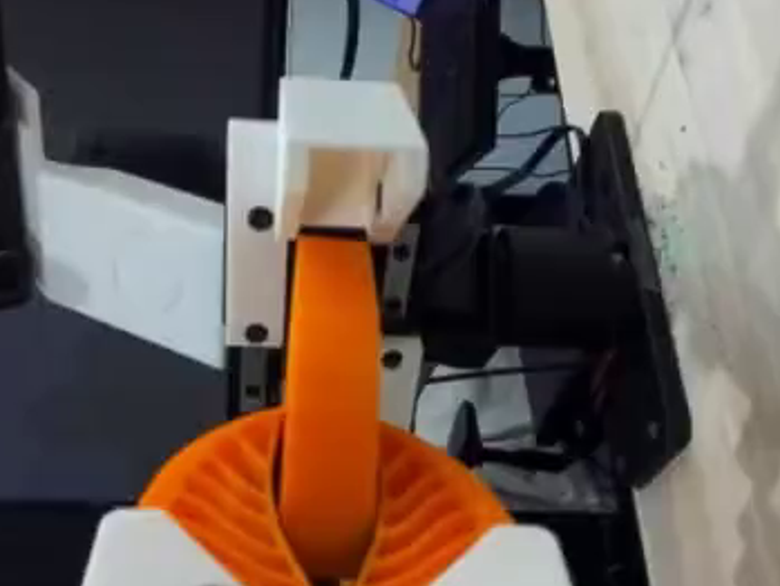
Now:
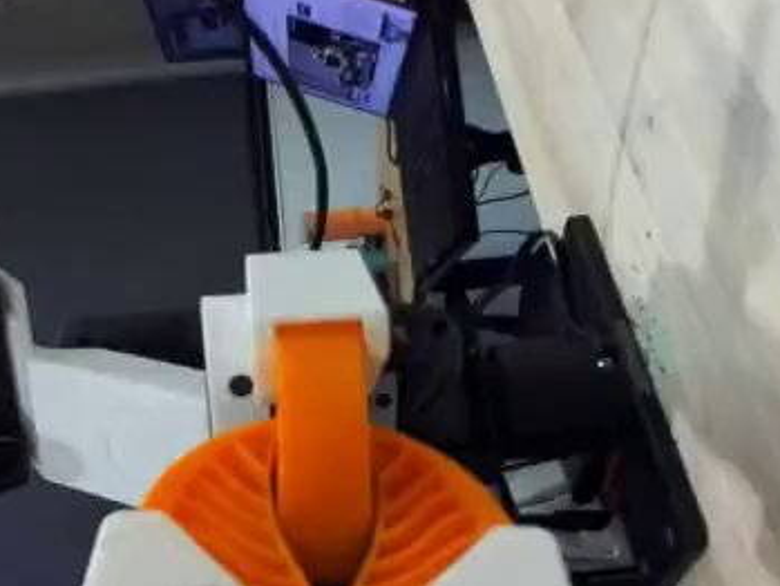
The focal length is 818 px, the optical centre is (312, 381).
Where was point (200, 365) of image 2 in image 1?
[220, 197]
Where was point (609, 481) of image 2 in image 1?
[599, 378]
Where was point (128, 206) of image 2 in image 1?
[129, 79]
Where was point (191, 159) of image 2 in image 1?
[200, 39]
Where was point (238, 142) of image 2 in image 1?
[251, 27]
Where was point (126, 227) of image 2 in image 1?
[125, 100]
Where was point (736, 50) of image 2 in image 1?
out of view
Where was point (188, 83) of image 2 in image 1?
out of view
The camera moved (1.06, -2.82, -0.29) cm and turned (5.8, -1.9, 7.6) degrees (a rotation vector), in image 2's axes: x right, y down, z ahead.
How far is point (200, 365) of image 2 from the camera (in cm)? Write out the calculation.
Match in image 1: (220, 197)
Lens distortion: small
With the camera's turn undone = (220, 197) rotated by (-5.8, 1.9, -7.6) degrees = (231, 294)
Parallax in y = 294 - 365 = -71 px
Pixels from centre = 294 - 381 = -87 px
Depth = (focal length * move down - pixels from centre * move ahead) / parallax = (818 * (-2.82) - (-87) * (-0.29)) / (-71) = (-2306.76 - 25.23) / (-71) = -2331.99 / (-71) = 32.8 cm
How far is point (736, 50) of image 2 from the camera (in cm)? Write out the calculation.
Match in image 1: out of view, so can't triangulate
Depth by eye ≈ 27.8 cm
